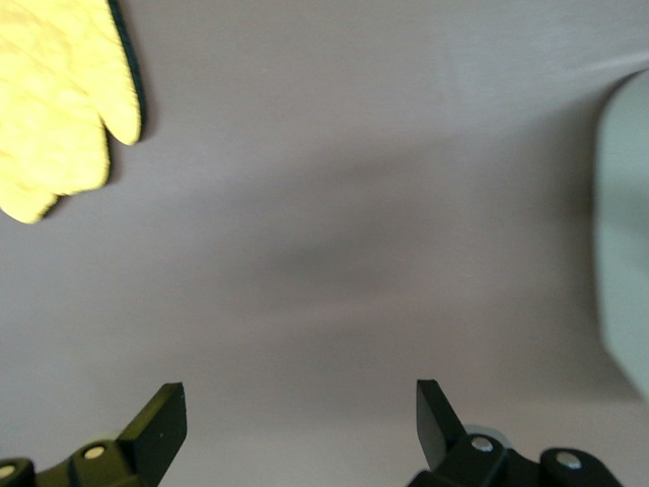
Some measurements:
the depth at the point at 241,295? Round it.
17 inches
the depth at the point at 480,283? Round it.
14 inches
the depth at the point at 141,253? Round it.
18 inches
the depth at the point at 529,148? Round it.
13 inches
